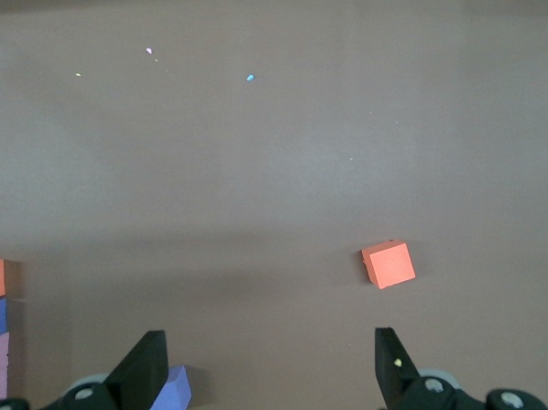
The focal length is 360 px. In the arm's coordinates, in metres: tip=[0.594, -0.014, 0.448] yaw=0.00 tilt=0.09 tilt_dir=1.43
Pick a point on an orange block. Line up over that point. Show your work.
Orange block: pixel (388, 260)
Going straight down, the gripper lands at: (283, 232)
Gap right in the image ≈ 0.166 m
Gap up in the image ≈ -0.040 m
Image right, in the arm's axes = (cos(yaw), sin(yaw)) = (cos(0.00), sin(0.00)) = (1.000, 0.000)
Image up, in the arm's axes = (-sin(yaw), cos(yaw)) = (0.000, 1.000)
Move = gap right × image right + gap up × image up = 0.166 × (1.000, 0.000) + (-0.040) × (0.000, 1.000) = (0.166, -0.040) m
Target = tip + move = (0.594, -0.014) + (0.166, -0.040) = (0.760, -0.054) m
Length of the move = √(0.166² + (-0.040)²) = 0.171 m
Already lined up (within 0.02 m)? 0.171 ≥ 0.02, so no
